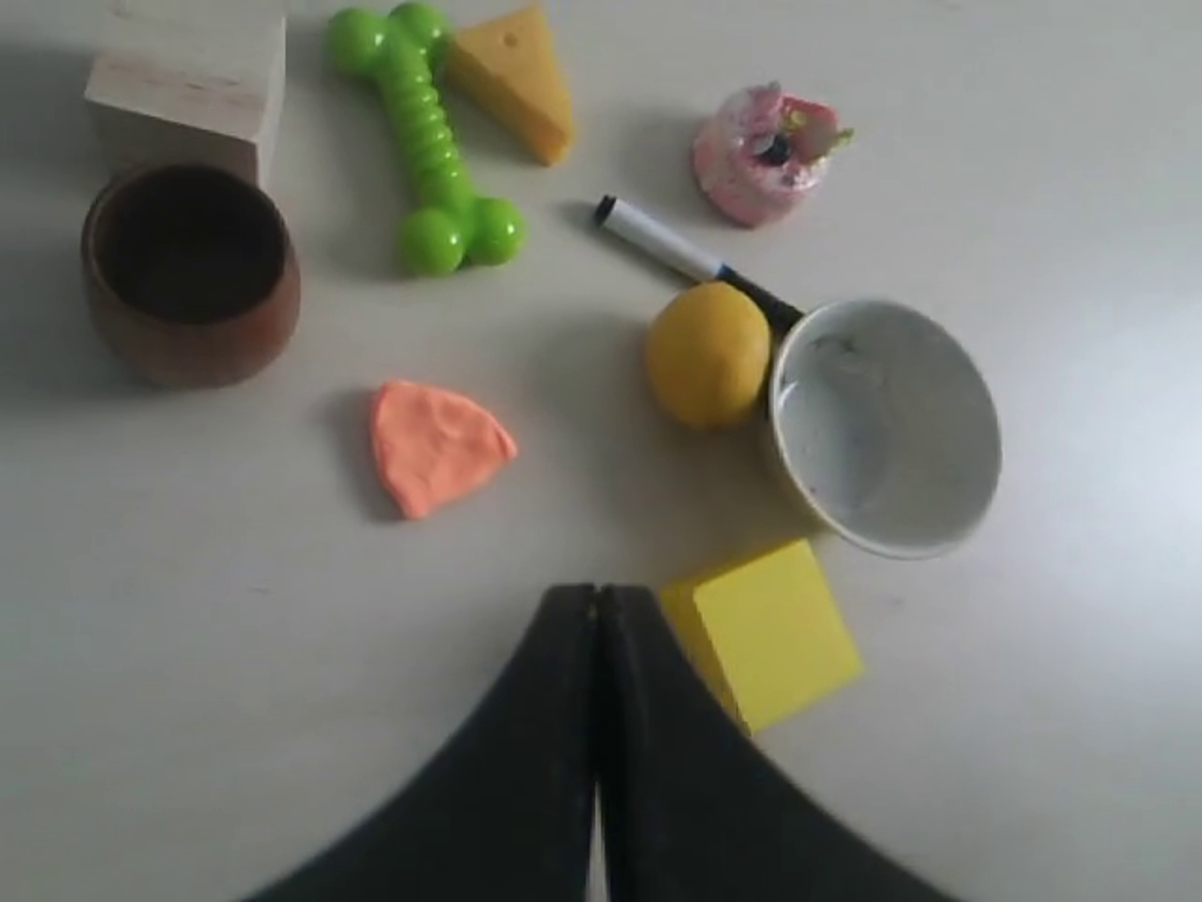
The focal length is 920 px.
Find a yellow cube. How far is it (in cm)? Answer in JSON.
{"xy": [761, 630], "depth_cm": 37.6}
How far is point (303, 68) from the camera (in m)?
0.438
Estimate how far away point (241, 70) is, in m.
0.363
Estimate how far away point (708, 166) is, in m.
0.481
